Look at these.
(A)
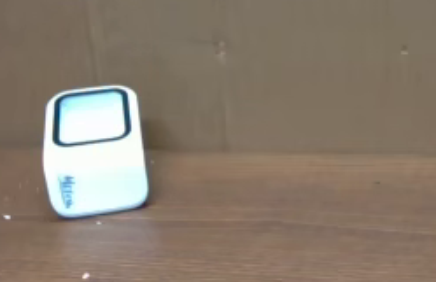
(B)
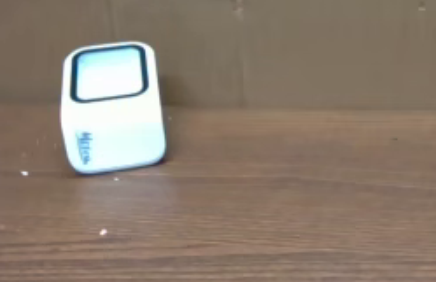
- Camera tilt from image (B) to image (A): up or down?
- up
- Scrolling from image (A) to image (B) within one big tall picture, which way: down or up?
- down
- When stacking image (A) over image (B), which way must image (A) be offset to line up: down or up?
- up
